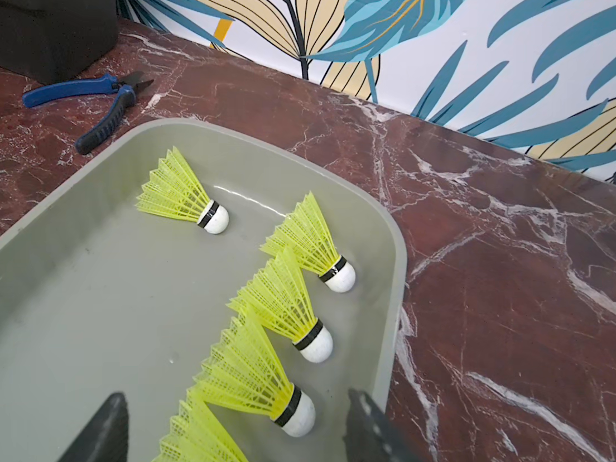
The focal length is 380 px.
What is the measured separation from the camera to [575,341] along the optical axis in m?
0.383

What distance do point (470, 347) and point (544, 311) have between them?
93 millimetres

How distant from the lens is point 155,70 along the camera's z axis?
48.3 centimetres

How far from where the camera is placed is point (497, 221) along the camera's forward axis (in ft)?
1.496

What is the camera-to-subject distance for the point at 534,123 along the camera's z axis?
55.9cm

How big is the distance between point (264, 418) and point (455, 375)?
157 millimetres

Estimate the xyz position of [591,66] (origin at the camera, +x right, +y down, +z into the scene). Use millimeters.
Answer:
(327, -185, 503)

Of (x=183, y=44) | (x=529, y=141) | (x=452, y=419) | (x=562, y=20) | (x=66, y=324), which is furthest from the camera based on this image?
(x=529, y=141)

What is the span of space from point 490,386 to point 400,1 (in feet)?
1.374

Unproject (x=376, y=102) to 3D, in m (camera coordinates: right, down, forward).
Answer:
(0.099, -0.184, 0.588)

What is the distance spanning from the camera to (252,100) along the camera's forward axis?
0.490 meters

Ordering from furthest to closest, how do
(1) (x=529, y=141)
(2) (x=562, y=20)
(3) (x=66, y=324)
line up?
(1) (x=529, y=141)
(2) (x=562, y=20)
(3) (x=66, y=324)

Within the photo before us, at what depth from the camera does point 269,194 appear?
14.46 inches

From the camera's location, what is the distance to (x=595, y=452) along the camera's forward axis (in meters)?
0.326

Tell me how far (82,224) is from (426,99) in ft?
1.589

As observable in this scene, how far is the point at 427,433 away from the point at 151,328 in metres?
0.209

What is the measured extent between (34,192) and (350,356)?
1.039 ft

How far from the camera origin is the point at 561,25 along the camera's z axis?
18.97 inches

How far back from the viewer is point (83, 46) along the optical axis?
1.390ft

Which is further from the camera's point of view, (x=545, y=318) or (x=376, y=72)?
(x=376, y=72)

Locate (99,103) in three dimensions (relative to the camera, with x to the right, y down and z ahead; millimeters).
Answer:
(-259, -147, 416)

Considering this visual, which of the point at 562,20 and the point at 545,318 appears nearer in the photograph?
the point at 545,318

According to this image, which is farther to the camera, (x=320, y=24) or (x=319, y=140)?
(x=320, y=24)
